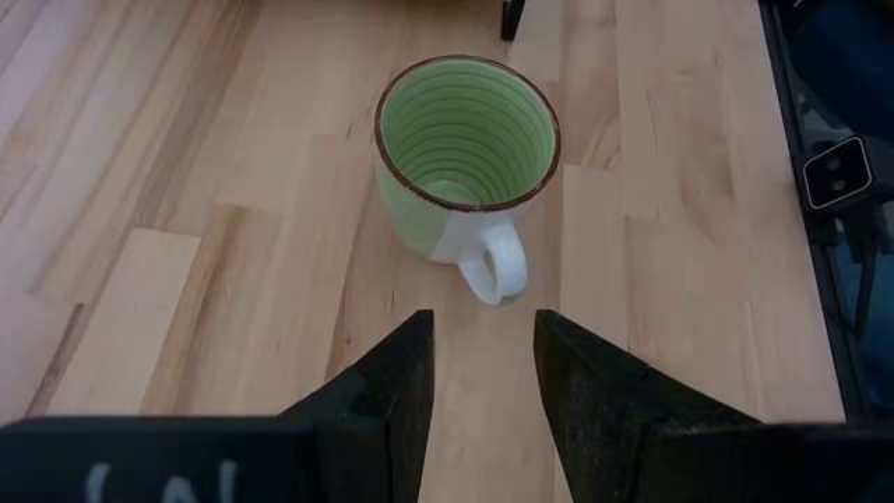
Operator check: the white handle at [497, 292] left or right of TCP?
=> right
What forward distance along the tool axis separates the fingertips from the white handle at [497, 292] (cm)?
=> 10.2
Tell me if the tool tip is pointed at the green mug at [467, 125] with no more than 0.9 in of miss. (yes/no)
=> No
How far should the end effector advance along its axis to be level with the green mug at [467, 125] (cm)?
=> 16.4
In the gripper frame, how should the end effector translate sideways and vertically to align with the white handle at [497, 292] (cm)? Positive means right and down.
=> (1.2, 3.5)
